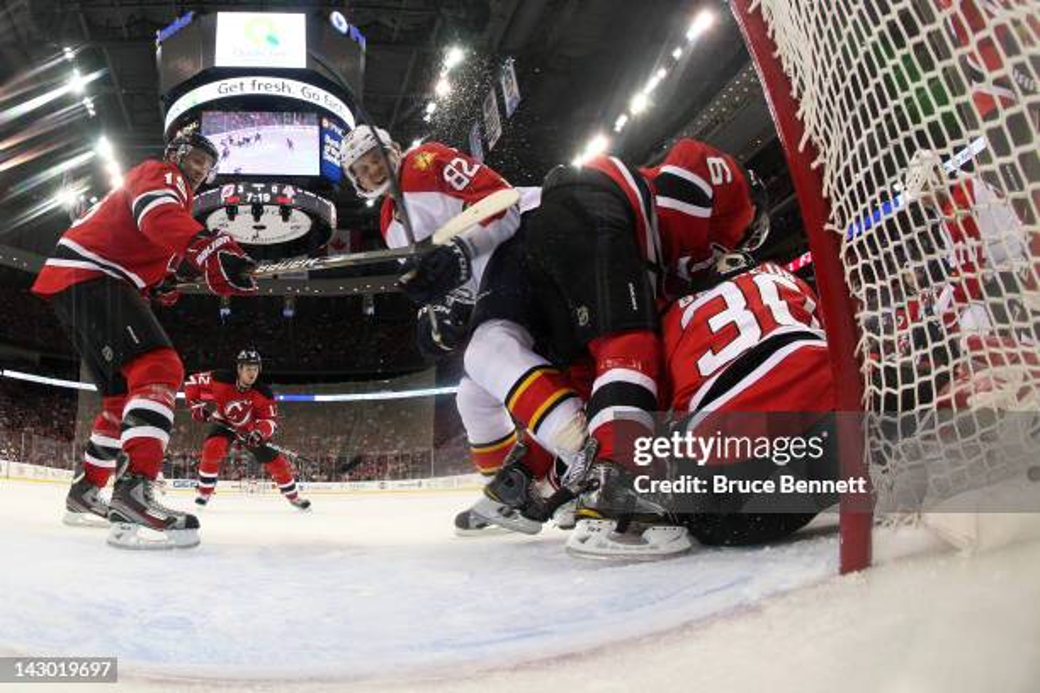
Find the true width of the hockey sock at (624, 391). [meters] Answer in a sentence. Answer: The estimated width of the hockey sock at (624, 391) is 0.16m.
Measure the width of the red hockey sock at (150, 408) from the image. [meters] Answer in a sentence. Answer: Width-wise, the red hockey sock at (150, 408) comes in at 0.17m.
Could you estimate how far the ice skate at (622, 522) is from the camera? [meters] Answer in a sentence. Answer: From the viewpoint of this photo, the ice skate at (622, 522) is 2.67m away.
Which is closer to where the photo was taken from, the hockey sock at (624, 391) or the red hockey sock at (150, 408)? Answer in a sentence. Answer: Looking at the hockey sock at (624, 391) and the red hockey sock at (150, 408), the camera sits closer to the hockey sock.
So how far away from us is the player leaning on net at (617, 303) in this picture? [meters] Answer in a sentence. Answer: Along the camera's viewing axis, the player leaning on net at (617, 303) is 2.85m out.
